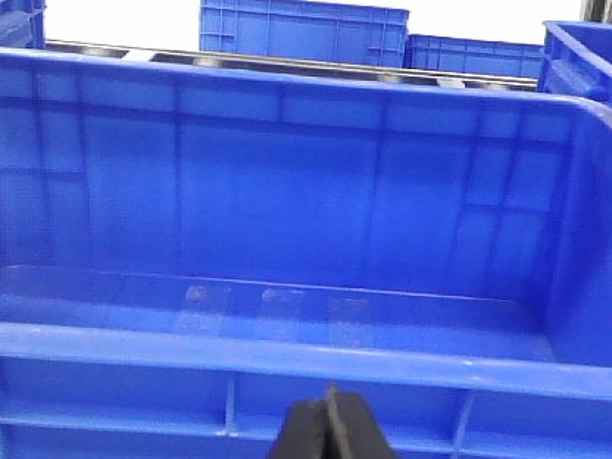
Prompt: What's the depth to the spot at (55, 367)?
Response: 0.205 m

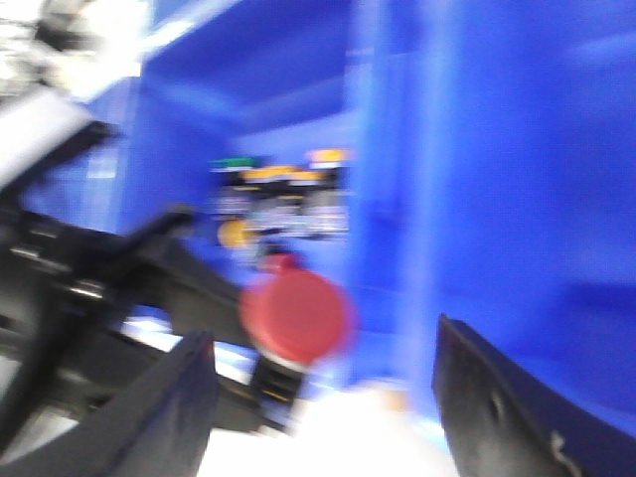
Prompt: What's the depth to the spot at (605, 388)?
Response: 0.292 m

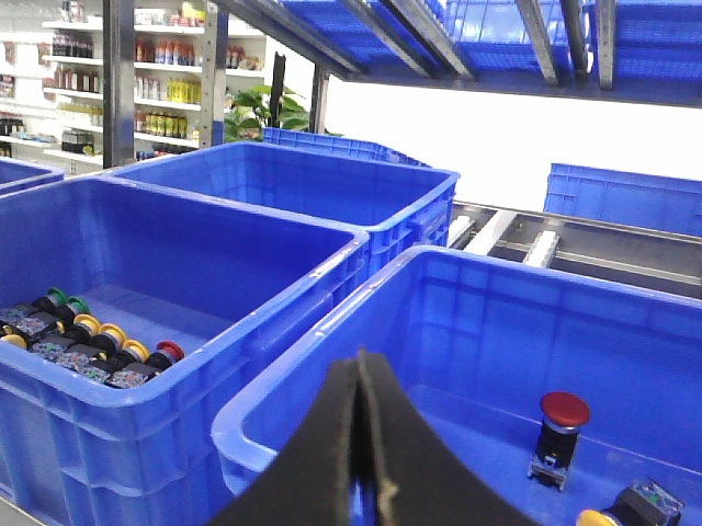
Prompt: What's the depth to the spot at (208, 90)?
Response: 1.677 m

